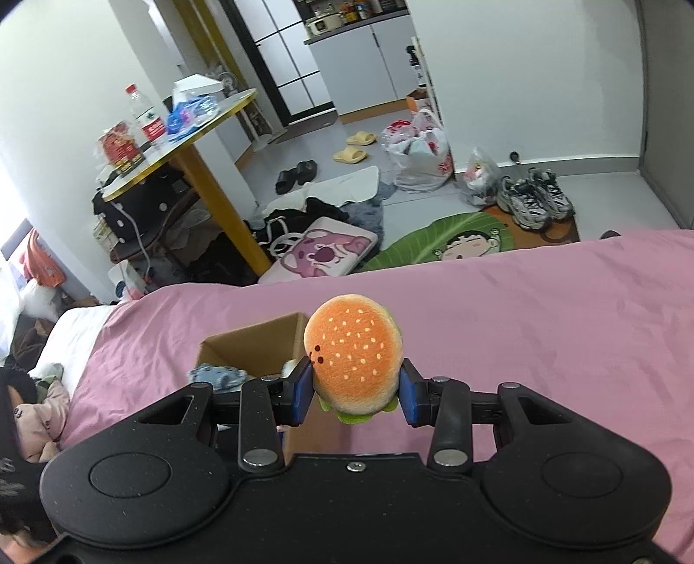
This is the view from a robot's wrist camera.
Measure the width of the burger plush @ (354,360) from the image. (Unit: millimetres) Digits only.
36
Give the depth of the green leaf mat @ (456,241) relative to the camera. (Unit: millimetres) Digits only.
1083
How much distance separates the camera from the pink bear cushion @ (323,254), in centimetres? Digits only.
111.7
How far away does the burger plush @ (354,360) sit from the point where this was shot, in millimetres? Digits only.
119
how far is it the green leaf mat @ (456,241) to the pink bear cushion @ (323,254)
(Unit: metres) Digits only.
0.463
